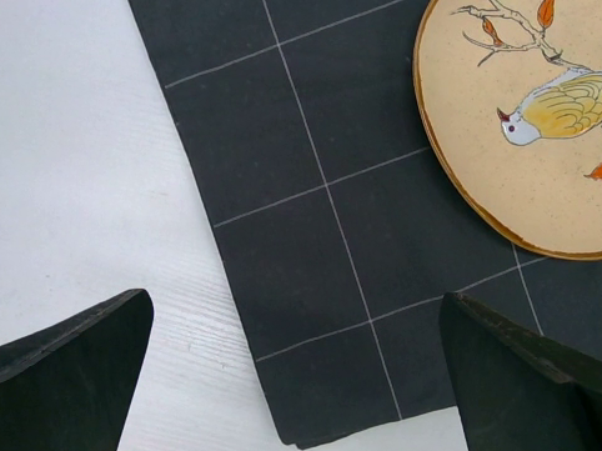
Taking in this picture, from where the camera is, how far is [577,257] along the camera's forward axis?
27.5 centimetres

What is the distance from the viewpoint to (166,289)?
305mm

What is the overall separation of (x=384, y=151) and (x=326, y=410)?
16.4cm

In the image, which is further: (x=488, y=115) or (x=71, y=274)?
(x=71, y=274)

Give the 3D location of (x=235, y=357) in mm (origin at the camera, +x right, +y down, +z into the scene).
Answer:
(-41, 83, 305)

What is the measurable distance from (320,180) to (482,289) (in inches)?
4.70

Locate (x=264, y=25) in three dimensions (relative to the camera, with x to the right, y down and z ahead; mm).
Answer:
(-22, -118, 294)

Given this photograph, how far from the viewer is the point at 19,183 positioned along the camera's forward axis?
306 mm

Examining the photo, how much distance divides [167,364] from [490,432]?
9.51 inches

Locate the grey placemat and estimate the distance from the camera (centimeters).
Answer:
(332, 125), 29.4 centimeters

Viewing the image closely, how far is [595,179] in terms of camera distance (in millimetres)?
284

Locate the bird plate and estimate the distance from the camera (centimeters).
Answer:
[568,113], 28.4 centimeters

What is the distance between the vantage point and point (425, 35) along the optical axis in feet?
0.900

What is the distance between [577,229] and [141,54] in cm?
27.9

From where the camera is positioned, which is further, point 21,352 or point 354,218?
point 354,218

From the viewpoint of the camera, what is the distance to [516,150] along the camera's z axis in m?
0.285

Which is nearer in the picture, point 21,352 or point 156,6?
point 21,352

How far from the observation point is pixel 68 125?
303 mm

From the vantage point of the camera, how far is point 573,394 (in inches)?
2.86
